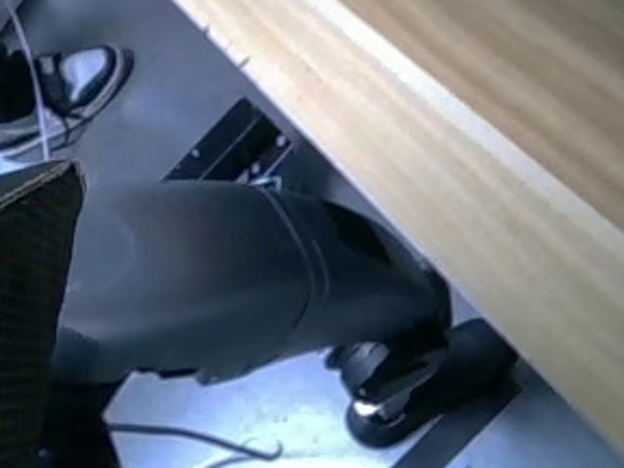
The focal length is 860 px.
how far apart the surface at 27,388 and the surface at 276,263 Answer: 348 millimeters
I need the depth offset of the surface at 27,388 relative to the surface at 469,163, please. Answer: -253 millimeters
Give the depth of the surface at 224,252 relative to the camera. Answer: 413 millimeters
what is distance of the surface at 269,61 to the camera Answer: 400 millimeters
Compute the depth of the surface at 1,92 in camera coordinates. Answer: 1347 millimeters
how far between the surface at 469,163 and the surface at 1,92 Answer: 1171 millimeters
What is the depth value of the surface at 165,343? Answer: 387 millimeters
